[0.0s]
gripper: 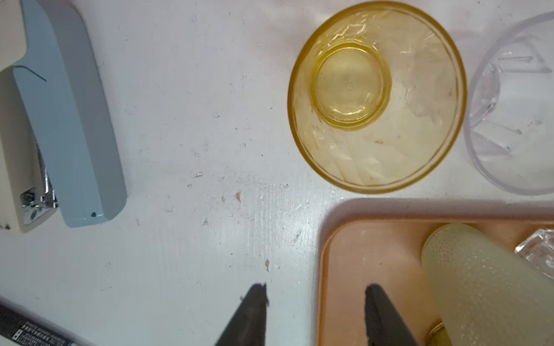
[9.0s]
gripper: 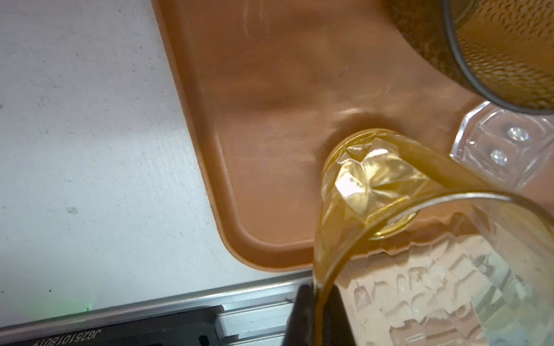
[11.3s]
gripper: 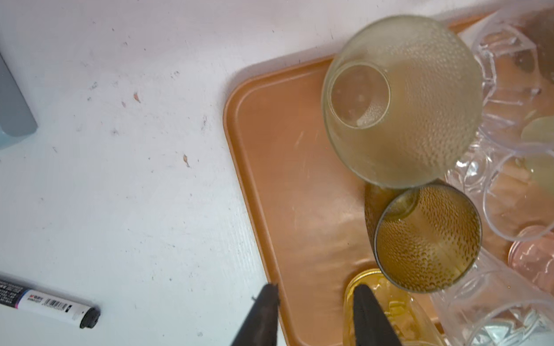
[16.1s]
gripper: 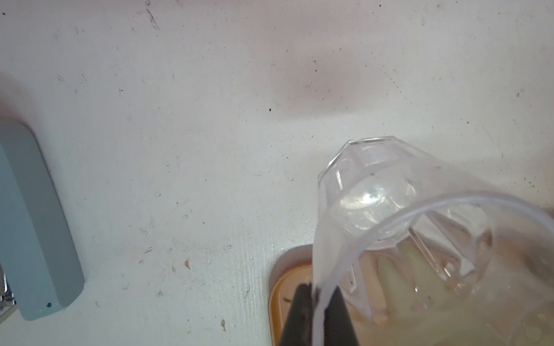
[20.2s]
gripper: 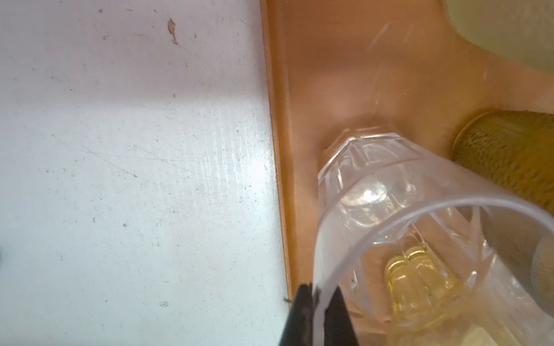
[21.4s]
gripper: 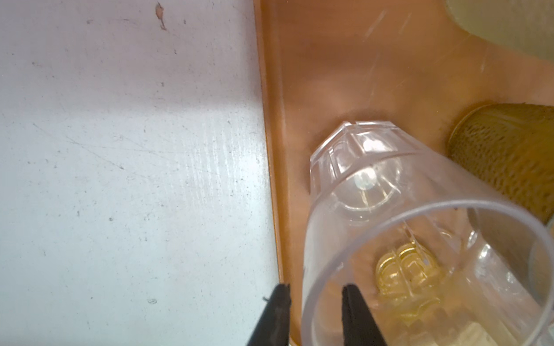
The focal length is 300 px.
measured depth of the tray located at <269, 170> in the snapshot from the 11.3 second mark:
10.5 inches.
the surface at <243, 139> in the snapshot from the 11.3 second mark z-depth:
10.3 inches.
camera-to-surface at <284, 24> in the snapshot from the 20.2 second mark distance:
5.4 inches.
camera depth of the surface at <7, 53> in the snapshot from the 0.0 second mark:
7.3 inches.
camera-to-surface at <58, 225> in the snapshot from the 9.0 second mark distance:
7.8 inches.
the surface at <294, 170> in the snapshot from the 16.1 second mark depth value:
10.4 inches.
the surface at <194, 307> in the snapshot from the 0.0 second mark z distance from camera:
11.4 inches.
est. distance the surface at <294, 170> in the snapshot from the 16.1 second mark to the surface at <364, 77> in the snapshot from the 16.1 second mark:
3.9 inches.
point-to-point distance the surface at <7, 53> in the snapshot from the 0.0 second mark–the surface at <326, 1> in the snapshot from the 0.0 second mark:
7.6 inches.
